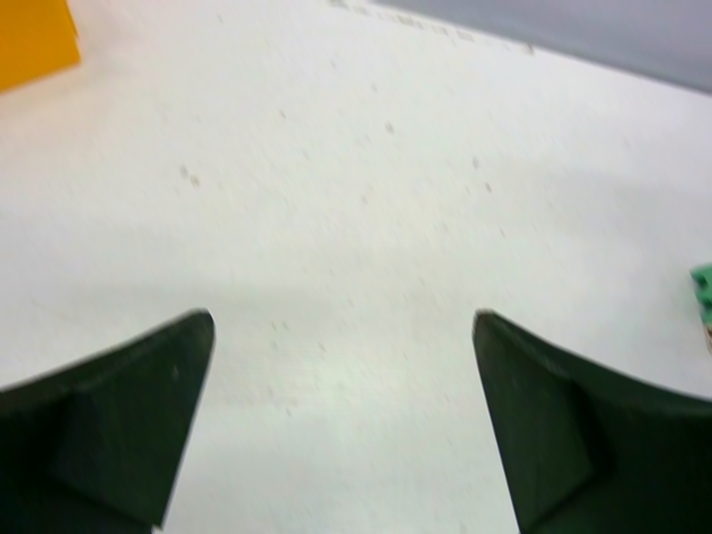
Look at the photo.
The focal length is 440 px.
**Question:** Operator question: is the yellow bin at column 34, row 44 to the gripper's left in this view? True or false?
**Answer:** true

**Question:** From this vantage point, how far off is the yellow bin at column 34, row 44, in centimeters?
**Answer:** 29.7

